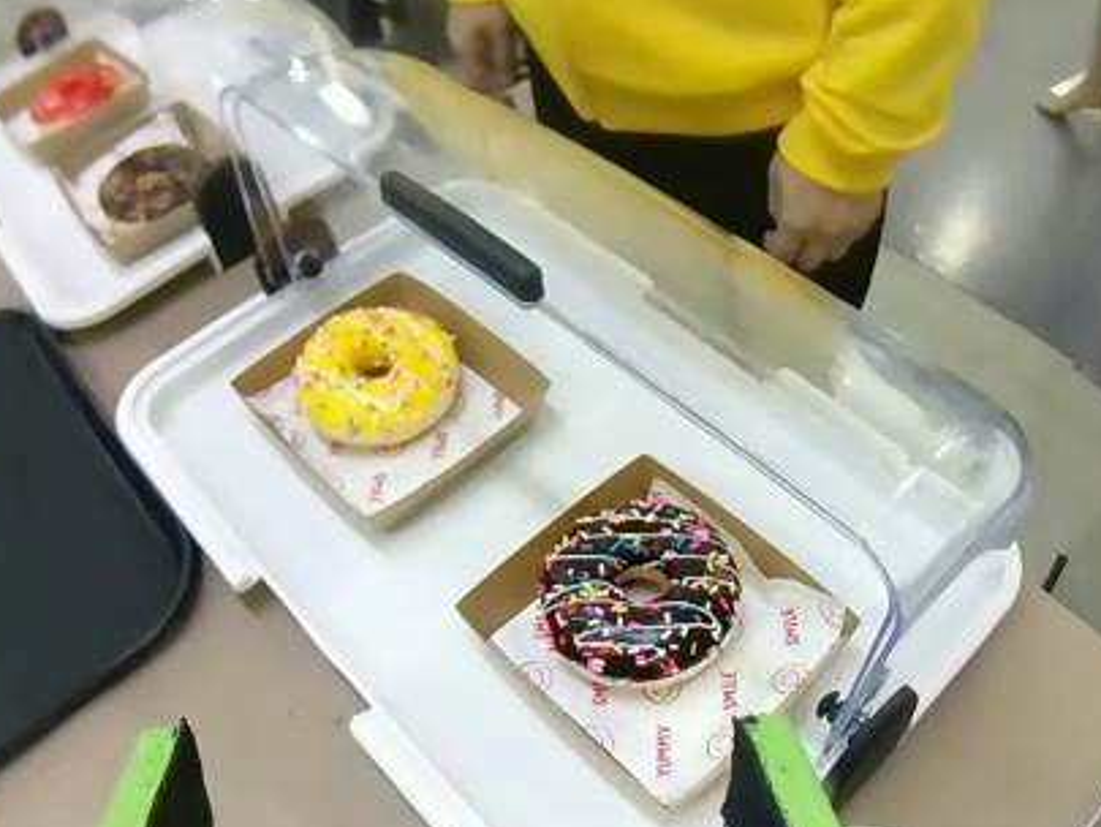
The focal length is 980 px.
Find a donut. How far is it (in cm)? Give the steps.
Pixel: (651, 545)
Edges: (539, 591), (740, 591)
Size in pixels = 740 - 539 = 201 px
True size ≈ 9.3 cm
Distance = focal length · true size / size in pixels = 980 · 9.3 / 201 = 45.3 cm
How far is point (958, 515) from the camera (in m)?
0.33
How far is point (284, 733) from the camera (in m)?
0.46
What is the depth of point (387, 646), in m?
0.48
